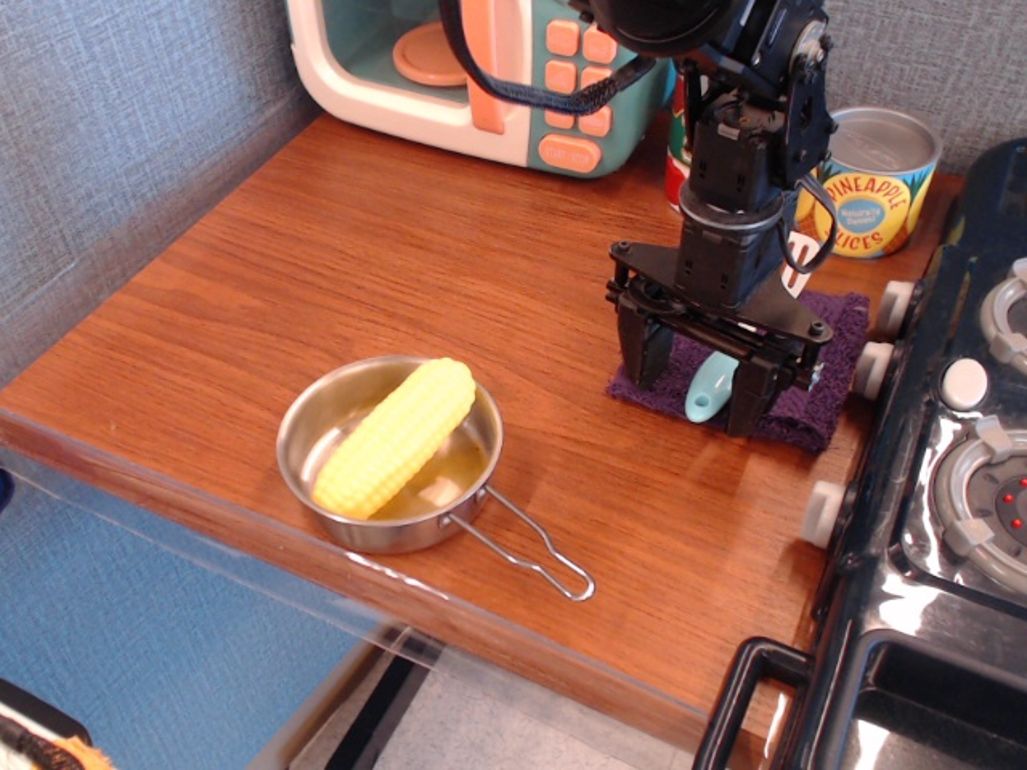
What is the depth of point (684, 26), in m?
0.263
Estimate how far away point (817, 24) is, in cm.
32.3
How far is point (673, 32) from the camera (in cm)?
26.5
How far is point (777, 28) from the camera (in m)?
0.302
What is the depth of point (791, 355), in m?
0.405
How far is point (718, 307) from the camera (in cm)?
40.0
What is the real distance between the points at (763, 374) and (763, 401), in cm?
1.5
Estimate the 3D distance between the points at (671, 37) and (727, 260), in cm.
13.1
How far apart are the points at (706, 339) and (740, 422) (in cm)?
3.9
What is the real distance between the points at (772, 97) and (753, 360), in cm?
11.7
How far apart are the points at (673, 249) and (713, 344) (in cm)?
4.6
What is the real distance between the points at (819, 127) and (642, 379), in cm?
14.3
